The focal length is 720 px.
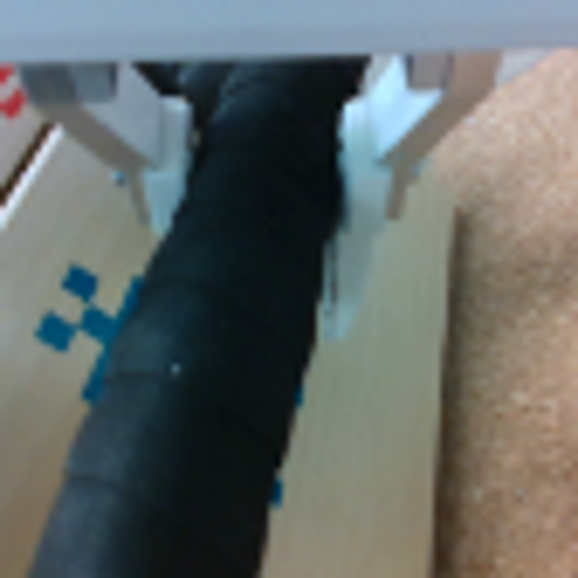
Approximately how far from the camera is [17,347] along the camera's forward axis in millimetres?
137

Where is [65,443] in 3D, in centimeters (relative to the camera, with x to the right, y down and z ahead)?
(-4.3, 2.9, 13.6)

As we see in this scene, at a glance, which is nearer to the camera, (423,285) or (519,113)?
(423,285)

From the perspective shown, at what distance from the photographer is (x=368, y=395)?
23.0cm

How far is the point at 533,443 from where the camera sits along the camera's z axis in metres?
0.248

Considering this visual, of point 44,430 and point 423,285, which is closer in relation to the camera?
point 44,430

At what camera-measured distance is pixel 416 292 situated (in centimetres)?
27.6

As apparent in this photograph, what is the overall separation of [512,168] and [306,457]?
20.3 cm

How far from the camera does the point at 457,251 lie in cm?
33.3

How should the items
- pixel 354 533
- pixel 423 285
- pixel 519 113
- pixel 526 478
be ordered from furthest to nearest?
1. pixel 519 113
2. pixel 423 285
3. pixel 526 478
4. pixel 354 533

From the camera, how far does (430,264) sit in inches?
11.54

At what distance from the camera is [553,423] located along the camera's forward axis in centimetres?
24.7

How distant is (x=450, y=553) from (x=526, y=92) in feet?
0.774

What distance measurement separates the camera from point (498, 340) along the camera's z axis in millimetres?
285

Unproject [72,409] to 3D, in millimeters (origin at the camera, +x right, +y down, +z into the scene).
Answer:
(-43, 23, 139)

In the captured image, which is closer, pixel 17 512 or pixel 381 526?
pixel 17 512

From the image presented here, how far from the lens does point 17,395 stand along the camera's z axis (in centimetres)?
13.4

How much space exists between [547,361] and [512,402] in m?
0.019

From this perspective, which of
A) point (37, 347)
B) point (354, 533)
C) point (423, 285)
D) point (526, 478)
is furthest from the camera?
point (423, 285)

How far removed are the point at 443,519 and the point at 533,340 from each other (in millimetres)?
74

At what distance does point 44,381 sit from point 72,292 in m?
0.019

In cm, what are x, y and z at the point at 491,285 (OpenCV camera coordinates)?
(8.3, -0.2, 30.6)

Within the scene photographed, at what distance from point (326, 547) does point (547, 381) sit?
0.359 ft
